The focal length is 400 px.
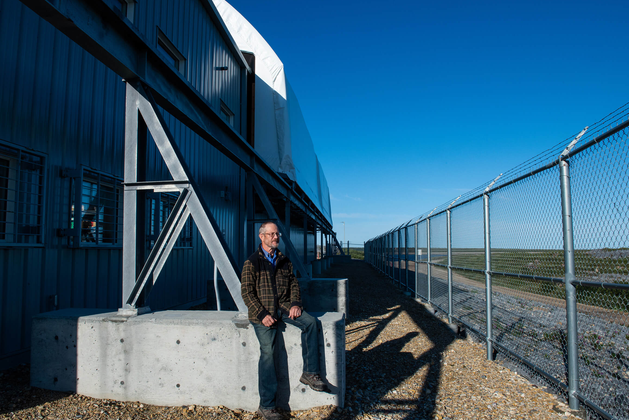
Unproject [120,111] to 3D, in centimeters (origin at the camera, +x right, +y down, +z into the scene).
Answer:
(-310, -157, 640)

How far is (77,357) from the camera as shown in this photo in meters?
3.48

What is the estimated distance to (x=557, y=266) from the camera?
3655 mm

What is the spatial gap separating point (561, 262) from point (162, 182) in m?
3.71

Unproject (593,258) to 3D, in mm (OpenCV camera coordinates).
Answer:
(2179, 382, 3155)

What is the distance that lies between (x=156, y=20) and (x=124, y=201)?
5146 millimetres

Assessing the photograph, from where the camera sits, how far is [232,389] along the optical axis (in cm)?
335

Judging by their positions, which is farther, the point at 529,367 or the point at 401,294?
the point at 401,294

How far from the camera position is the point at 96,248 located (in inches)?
226

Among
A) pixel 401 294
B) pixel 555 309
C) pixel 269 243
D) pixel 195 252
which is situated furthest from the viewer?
pixel 401 294

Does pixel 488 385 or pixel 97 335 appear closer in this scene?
pixel 97 335

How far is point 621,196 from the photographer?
2.72 meters

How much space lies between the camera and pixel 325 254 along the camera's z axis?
101 ft

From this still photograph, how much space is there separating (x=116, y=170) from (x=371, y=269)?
756 inches

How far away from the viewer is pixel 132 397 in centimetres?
342

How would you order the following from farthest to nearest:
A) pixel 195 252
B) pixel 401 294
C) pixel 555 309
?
pixel 401 294 > pixel 195 252 > pixel 555 309

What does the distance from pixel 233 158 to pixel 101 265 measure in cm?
249

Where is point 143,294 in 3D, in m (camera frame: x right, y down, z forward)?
(-1.60, 0.79, 3.74)

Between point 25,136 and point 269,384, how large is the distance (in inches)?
156

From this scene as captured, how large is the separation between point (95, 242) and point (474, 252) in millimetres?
5523

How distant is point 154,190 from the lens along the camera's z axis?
378cm

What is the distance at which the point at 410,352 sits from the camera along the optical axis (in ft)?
17.6

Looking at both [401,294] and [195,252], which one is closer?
[195,252]
